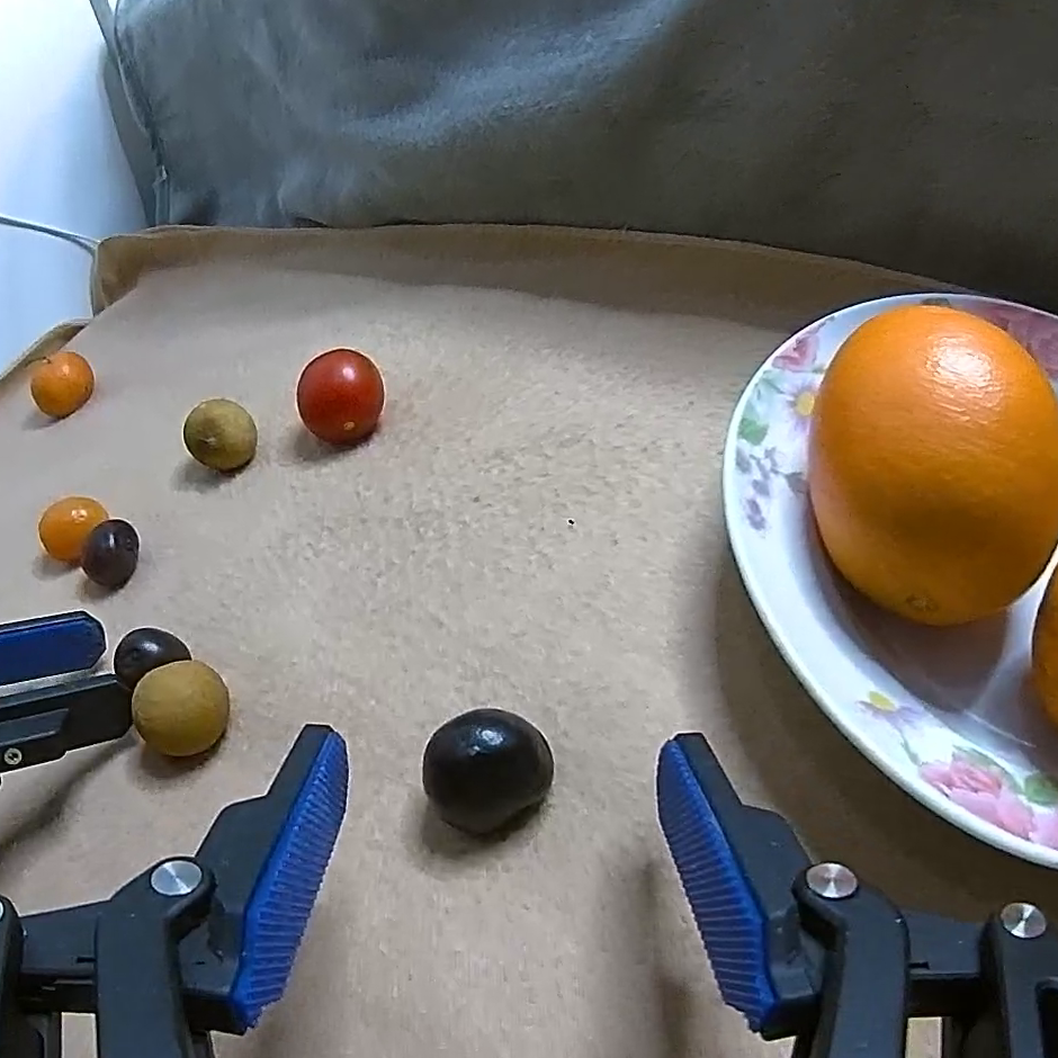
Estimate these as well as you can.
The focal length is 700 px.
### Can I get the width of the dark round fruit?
0.026 m

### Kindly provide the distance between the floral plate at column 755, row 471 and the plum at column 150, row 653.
0.164 m

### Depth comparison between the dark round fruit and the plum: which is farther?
the plum

